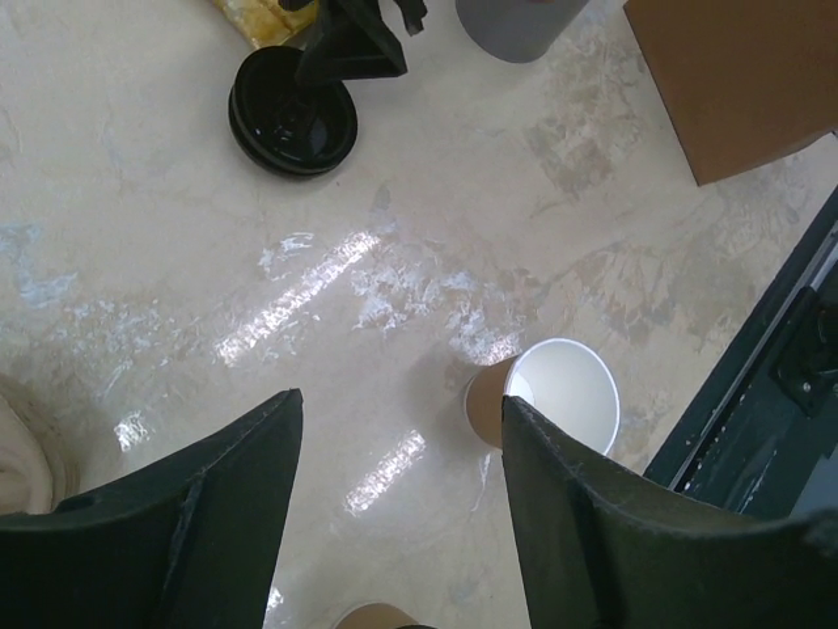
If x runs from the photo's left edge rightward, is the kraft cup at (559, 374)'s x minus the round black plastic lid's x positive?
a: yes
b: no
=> a: yes
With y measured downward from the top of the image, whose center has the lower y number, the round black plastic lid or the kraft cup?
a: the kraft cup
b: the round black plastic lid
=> b: the round black plastic lid
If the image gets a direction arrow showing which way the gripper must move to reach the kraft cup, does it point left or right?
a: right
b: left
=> a: right
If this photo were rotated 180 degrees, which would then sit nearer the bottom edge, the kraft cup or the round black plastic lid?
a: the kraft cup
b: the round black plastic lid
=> b: the round black plastic lid
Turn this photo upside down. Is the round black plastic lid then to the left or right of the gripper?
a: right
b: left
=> a: right
